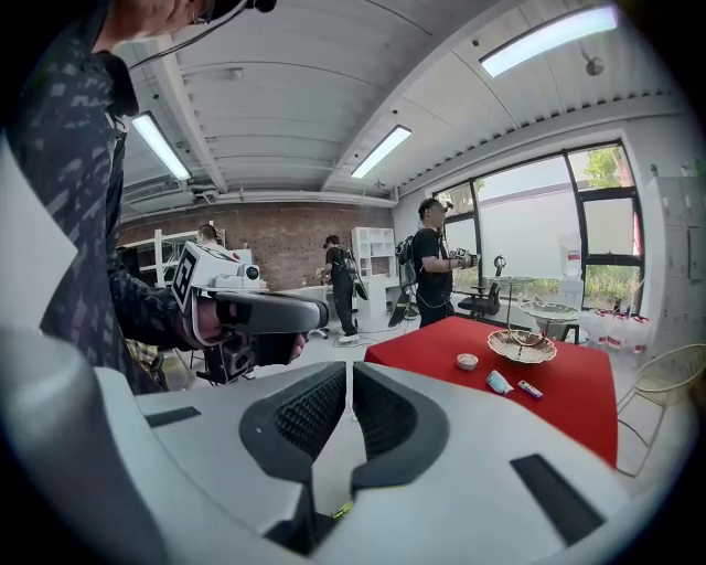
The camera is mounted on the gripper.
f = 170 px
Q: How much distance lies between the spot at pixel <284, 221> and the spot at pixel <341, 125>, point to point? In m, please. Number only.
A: 2.1
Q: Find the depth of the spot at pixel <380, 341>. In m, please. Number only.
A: 2.4
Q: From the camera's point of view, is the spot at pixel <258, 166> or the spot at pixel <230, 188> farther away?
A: spot at pixel <230, 188>
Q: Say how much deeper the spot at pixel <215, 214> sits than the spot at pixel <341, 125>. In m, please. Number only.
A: 0.9
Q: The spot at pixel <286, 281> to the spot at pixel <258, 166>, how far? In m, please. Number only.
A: 2.2
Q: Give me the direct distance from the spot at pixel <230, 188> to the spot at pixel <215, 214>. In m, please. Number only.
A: 0.6
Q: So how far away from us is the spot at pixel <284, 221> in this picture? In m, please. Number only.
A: 3.2
